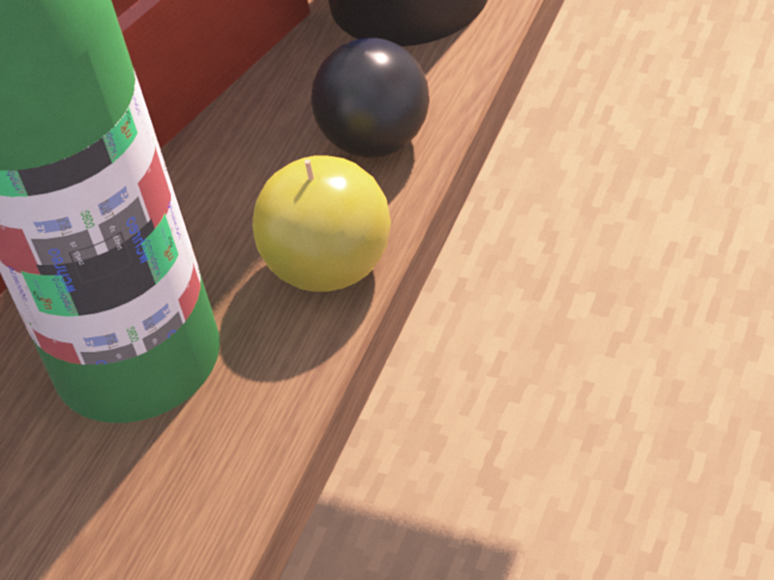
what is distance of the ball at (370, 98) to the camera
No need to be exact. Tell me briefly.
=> 28 inches from the camera.
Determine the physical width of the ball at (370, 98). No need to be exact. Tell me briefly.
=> Roughly 2 inches.
